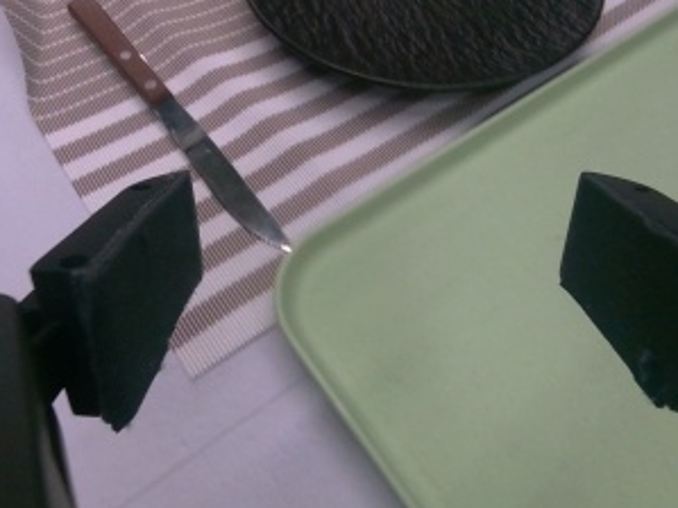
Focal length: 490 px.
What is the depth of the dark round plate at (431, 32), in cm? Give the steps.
True size ≈ 16.5 cm
Edge pixels: (275, 32), (588, 32)
Size in pixels = 588 - 275 = 313 px
Depth = focal length * true size / size in pixels = 490 * 16.5 / 313 = 25.8 cm
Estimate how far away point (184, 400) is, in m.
0.19
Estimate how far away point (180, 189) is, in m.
0.10
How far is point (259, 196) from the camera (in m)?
0.23
